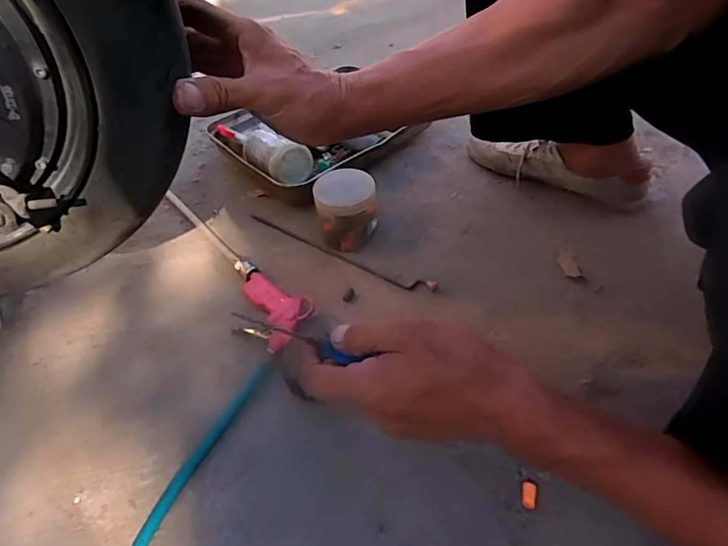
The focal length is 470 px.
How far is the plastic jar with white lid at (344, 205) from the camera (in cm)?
65.9
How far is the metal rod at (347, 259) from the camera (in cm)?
66.3
